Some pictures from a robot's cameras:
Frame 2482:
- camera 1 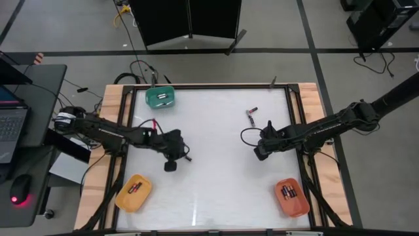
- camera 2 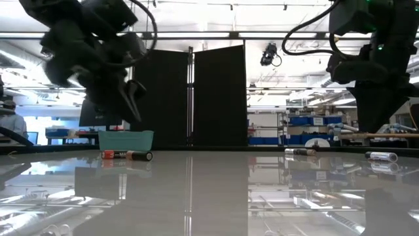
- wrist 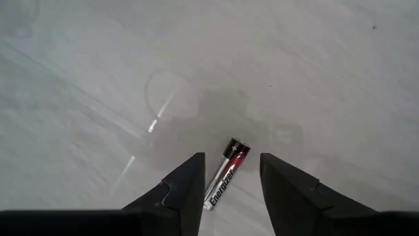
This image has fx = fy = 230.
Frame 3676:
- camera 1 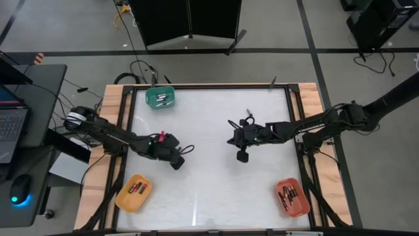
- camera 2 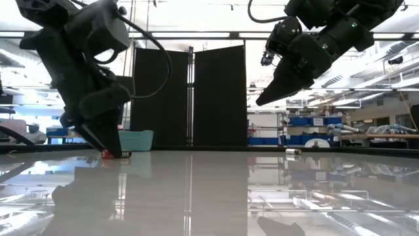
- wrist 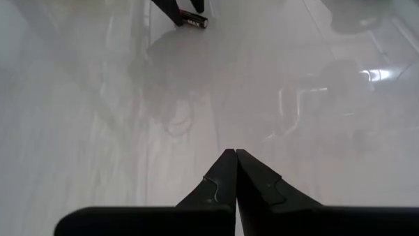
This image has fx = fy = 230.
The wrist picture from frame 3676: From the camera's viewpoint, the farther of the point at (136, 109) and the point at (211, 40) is the point at (211, 40).
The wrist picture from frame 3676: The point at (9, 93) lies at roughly 25.2 cm from the camera.
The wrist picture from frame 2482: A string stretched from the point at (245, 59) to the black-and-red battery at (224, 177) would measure 8.1 cm.
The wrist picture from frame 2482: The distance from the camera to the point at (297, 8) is 15.0 cm.
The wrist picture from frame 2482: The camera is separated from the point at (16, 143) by 16.7 cm.
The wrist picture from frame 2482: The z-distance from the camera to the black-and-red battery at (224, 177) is 15.0 cm.
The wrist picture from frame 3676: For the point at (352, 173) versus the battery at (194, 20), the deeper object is the battery at (194, 20).
